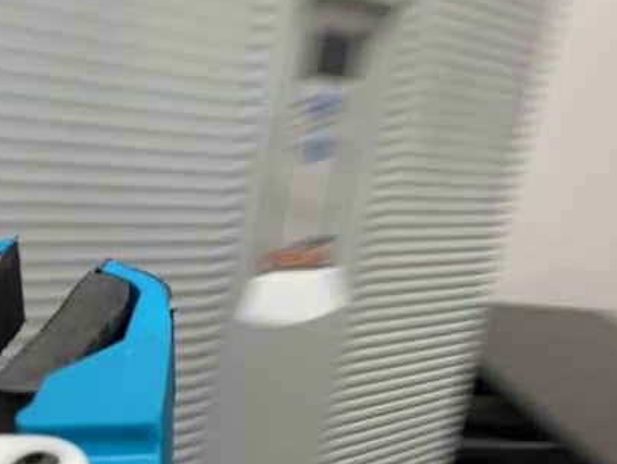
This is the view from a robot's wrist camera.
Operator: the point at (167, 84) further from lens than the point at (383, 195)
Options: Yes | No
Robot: No
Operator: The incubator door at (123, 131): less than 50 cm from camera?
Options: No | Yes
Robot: Yes
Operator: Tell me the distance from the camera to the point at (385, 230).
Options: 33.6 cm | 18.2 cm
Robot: 33.6 cm
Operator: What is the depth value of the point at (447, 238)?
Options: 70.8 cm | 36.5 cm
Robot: 36.5 cm
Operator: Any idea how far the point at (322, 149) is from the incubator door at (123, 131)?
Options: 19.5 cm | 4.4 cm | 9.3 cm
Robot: 9.3 cm
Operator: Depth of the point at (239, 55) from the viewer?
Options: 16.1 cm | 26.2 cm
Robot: 26.2 cm
